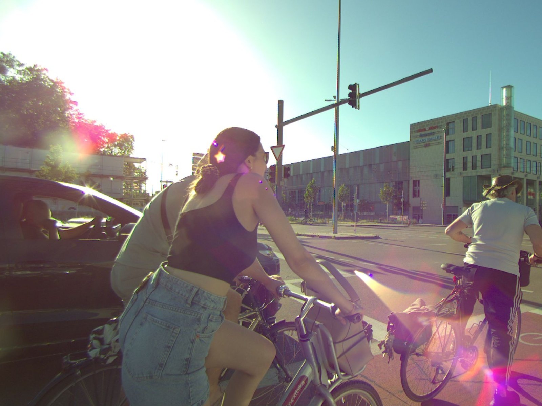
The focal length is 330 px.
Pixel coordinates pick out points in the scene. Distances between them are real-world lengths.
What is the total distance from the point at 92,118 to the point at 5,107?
13.8 meters

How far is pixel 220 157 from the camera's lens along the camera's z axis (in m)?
1.24

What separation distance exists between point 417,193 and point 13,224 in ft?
243

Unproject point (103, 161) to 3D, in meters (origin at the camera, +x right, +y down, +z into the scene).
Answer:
(-21.96, -5.24, 45.45)

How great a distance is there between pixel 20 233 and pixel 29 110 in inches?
2282

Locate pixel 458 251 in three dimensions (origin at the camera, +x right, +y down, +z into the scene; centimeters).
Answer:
(159, 40, 274)

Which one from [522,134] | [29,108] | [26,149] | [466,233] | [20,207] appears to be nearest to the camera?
[466,233]

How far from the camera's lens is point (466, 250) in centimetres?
265

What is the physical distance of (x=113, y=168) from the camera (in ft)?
151

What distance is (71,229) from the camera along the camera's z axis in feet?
13.3

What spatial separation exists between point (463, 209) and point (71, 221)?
4120 millimetres

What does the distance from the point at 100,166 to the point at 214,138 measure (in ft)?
161

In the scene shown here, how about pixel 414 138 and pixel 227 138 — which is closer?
pixel 227 138

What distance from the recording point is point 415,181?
70426 millimetres

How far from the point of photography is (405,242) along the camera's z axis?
13911mm

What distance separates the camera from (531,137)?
64.0 metres

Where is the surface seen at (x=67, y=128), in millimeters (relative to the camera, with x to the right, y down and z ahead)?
(-29386, -10453, 50342)

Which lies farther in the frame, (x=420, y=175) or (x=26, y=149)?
(x=420, y=175)

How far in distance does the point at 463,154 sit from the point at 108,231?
231 ft

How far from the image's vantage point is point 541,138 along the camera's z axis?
66029mm

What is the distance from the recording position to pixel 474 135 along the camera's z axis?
197 feet

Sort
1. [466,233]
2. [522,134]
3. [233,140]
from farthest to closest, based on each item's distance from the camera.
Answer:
[522,134] → [466,233] → [233,140]

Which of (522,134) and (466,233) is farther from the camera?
(522,134)
